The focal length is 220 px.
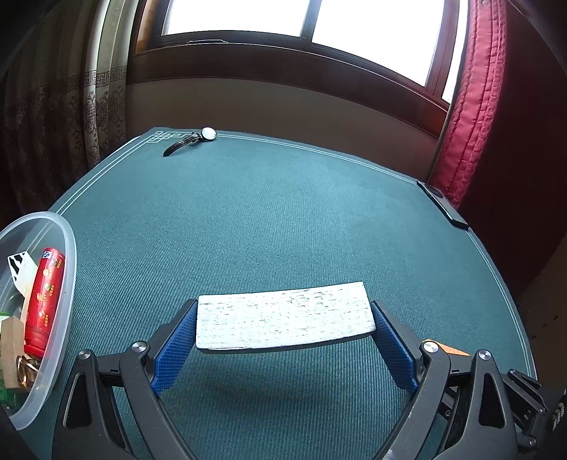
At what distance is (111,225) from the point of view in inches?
7.00

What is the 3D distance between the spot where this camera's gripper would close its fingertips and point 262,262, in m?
0.061

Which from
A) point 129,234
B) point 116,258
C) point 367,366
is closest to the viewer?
point 367,366

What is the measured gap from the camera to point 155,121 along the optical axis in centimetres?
54.1

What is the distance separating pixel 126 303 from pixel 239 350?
0.349 ft

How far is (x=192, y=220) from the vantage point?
0.680 feet

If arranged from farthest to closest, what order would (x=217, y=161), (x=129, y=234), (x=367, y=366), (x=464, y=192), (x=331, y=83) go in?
(x=331, y=83) → (x=464, y=192) → (x=217, y=161) → (x=129, y=234) → (x=367, y=366)

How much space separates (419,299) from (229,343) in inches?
7.66

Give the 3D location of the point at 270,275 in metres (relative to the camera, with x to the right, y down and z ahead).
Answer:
(-0.010, 0.030, 0.178)

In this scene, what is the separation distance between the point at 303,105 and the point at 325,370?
622mm

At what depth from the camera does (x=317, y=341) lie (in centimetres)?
9.1

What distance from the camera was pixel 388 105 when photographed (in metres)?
0.512

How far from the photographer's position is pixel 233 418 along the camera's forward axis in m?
0.094

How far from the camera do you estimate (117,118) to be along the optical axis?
47.4 centimetres

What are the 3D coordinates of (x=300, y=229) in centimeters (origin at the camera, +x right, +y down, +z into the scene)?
(1.8, -1.0, 22.9)

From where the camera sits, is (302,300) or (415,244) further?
(415,244)

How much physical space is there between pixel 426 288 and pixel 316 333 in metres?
0.182

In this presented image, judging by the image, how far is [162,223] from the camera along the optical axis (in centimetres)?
19.6

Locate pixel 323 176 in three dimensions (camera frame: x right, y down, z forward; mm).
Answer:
(64, -101, 337)

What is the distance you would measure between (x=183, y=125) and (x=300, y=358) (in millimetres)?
691

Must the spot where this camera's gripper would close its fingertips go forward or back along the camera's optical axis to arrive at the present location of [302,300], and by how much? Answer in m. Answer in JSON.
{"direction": "back", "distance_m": 0.024}

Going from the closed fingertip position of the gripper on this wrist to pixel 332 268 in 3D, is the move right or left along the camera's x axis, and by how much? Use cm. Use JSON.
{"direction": "right", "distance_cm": 4.5}

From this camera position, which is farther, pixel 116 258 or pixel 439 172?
pixel 439 172

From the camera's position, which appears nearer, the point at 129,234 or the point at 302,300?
the point at 302,300

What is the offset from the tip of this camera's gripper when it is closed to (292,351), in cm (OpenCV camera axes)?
(0.6, 4.3, 0.5)

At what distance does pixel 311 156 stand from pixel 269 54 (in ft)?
1.199

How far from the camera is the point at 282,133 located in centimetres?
58.9
